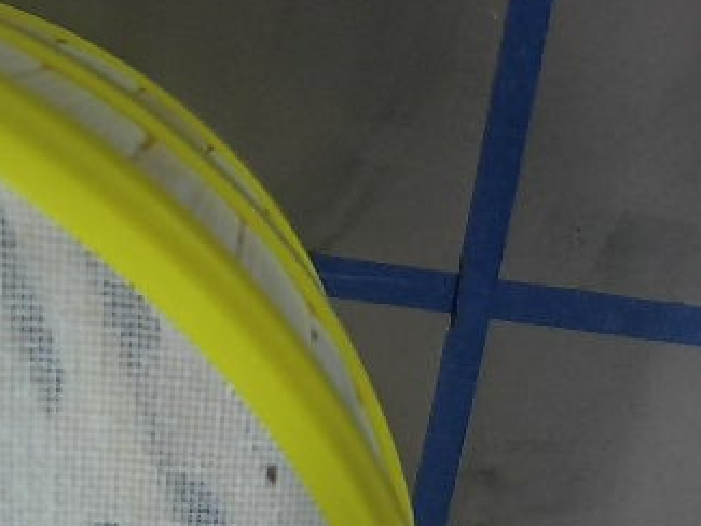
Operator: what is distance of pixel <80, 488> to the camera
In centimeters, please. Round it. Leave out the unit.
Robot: 20
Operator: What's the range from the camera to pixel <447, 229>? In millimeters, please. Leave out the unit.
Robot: 239
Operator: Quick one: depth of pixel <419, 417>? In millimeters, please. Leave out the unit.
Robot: 248
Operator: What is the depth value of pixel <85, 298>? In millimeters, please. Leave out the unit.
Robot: 188
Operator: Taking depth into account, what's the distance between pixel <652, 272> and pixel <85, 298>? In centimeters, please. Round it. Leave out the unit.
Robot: 14
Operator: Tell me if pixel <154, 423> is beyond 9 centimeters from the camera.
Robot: Yes.
